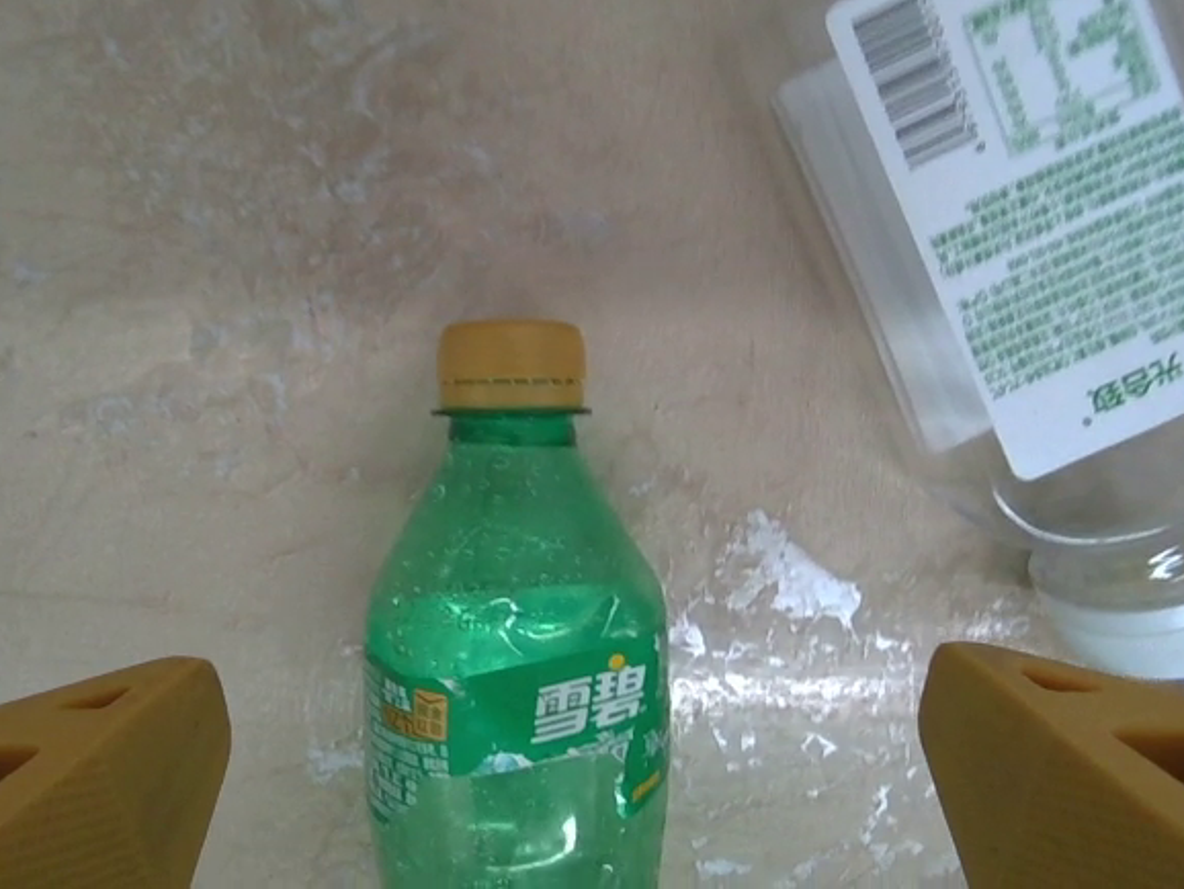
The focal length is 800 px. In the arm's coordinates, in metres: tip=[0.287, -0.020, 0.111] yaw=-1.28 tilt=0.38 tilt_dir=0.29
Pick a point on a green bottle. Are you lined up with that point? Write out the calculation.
Green bottle: pixel (517, 685)
Spot straight below the gripper: (565, 557)
Offset right in the image ≈ -0.009 m
Offset up in the image ≈ -0.019 m
Image right, in the arm's axes = (cos(yaw), sin(yaw)) = (cos(-1.28), sin(-1.28)) = (0.287, -0.958)
Image up, in the arm's axes = (-sin(yaw), cos(yaw)) = (0.958, 0.287)
Move = offset right × image right + offset up × image up = -0.009 × (0.287, -0.958) + (-0.019) × (0.958, 0.287) = (-0.021, 0.003) m
Goal = tip + move = (0.287, -0.020) + (-0.021, 0.003) = (0.266, -0.017) m
Length of the move = √((-0.021)² + 0.003²) = 0.021 m
Lined up (within 0.02 m)? 0.021 ≥ 0.02, so no
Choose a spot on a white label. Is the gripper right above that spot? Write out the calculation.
White label: pixel (1019, 193)
Spot straight below the gripper: (565, 557)
Offset right in the image ≈ 0.079 m
Offset up in the image ≈ 0.065 m
Image right, in the arm's axes = (cos(yaw), sin(yaw)) = (cos(-1.28), sin(-1.28)) = (0.287, -0.958)
Image up, in the arm's axes = (-sin(yaw), cos(yaw)) = (0.958, 0.287)
Move = offset right × image right + offset up × image up = 0.079 × (0.287, -0.958) + 0.065 × (0.958, 0.287) = (0.085, -0.057) m
Goal = tip + move = (0.287, -0.020) + (0.085, -0.057) = (0.372, -0.077) m
Length of the move = √(0.085² + (-0.057)²) = 0.102 m
Lined up (within 0.02 m)? 0.102 ≥ 0.02, so no
